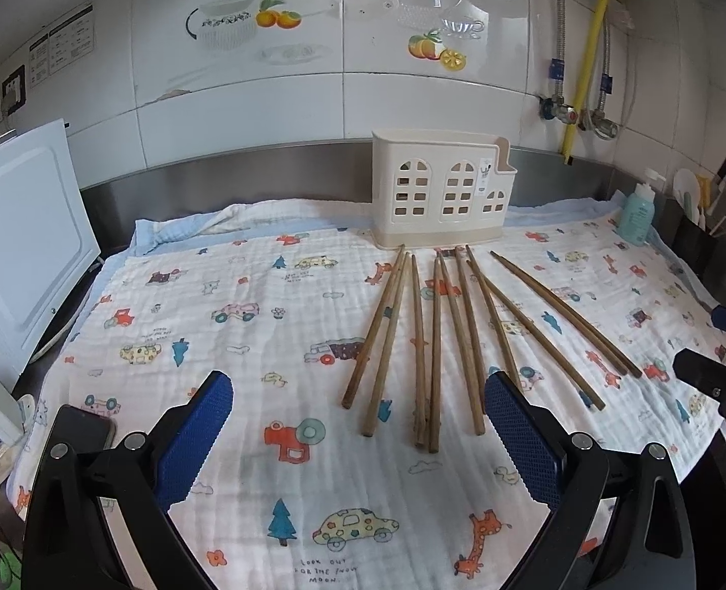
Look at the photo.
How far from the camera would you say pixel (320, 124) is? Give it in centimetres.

41.9cm.

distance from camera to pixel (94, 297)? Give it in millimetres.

305mm.

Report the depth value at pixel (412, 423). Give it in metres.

0.211m.

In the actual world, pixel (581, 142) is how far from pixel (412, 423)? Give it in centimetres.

66.5cm.

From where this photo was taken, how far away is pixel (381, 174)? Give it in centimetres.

33.8cm.

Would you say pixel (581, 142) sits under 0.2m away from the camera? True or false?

False.

